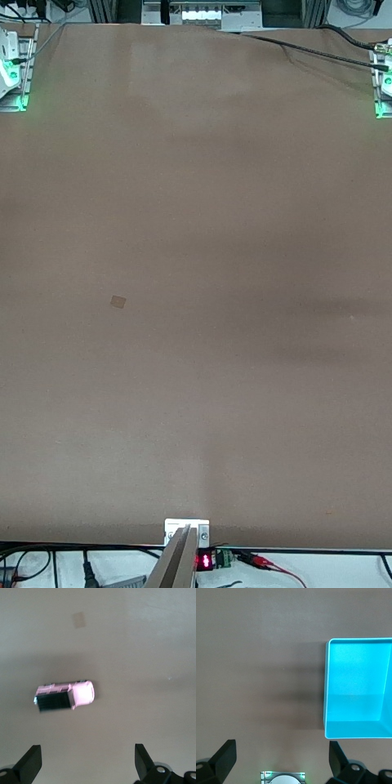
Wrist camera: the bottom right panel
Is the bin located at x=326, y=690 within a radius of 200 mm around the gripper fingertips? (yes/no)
No
